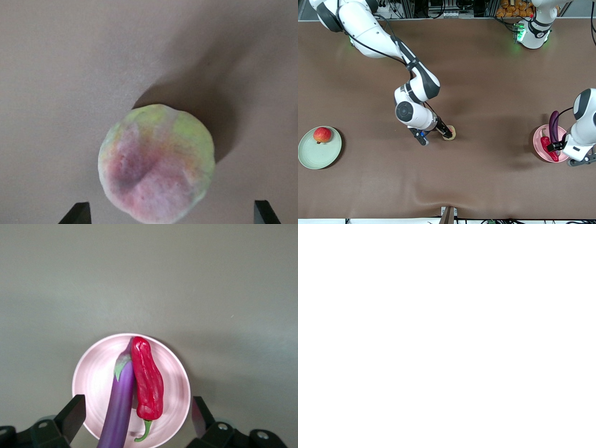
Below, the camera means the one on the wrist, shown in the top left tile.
**Give the distance from the end effector fingertips to the peach at <156, 166>.**
28 millimetres.

